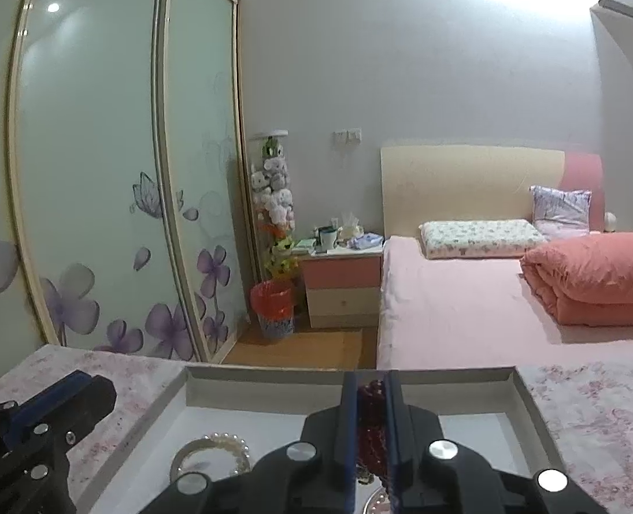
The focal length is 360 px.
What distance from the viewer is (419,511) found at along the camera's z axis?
0.058m

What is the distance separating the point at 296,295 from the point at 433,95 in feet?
4.884

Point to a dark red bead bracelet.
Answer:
(369, 440)

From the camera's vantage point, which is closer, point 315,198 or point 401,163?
point 401,163

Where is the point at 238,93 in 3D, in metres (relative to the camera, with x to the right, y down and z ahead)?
(-0.538, -1.074, 2.123)

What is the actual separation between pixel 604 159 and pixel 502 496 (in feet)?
8.568

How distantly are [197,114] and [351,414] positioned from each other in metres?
1.919

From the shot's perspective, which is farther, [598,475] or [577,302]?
[577,302]

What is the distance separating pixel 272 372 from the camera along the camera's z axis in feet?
1.051

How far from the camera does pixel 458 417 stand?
26.0 cm

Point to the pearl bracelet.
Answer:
(210,454)

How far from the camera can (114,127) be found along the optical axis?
114.1 centimetres

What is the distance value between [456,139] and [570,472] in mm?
2107

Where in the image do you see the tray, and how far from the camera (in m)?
[537, 423], 0.203 m

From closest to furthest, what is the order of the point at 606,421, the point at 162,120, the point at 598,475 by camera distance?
the point at 598,475 < the point at 606,421 < the point at 162,120

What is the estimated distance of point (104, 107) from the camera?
3.526ft

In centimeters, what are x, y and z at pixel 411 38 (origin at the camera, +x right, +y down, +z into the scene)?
(53.1, -138.8, 186.8)

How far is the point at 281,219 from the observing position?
2.111 metres

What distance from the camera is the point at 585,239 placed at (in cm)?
101.7

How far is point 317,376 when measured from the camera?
31.0cm
